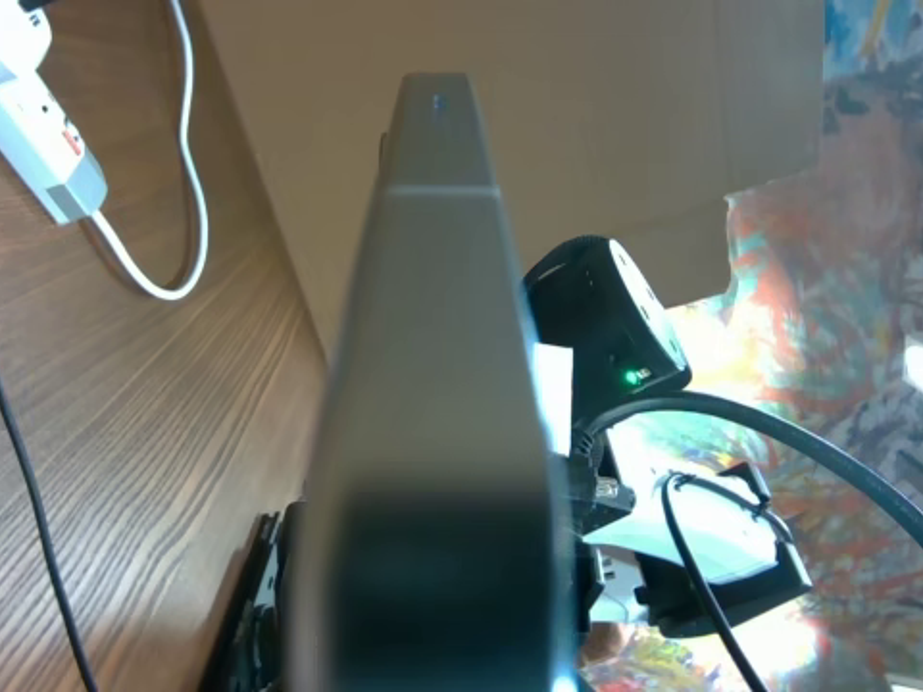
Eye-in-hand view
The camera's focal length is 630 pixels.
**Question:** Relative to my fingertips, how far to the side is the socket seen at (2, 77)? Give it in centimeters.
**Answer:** I'd say 25.5 centimeters left.

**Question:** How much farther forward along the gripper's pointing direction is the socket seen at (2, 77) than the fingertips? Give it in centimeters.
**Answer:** 32.4 centimeters from the fingertips.

